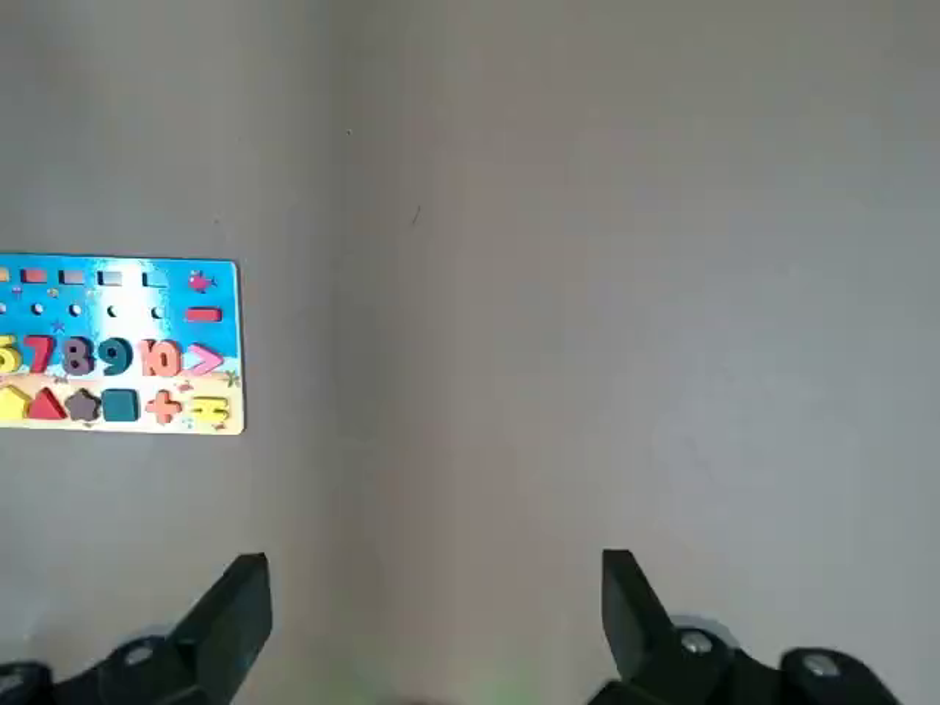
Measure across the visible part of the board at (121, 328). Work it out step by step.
Real size ≈ 17.9 cm
Endpoints: (119, 430), (124, 257)
Size in the image = √((124 − 119)² + (430 − 257)²) = 173 px
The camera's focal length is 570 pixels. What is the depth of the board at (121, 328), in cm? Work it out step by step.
Distance from the camera = focal length × real size / size in the image = 570 × 17.9 / 173 = 59.0 cm
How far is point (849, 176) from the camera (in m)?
0.524
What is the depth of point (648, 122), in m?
0.521
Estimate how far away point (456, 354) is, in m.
0.567
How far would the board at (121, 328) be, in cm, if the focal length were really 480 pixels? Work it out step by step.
Distance from the camera = focal length × real size / size in the image = 480 × 17.9 / 173 = 49.7 cm
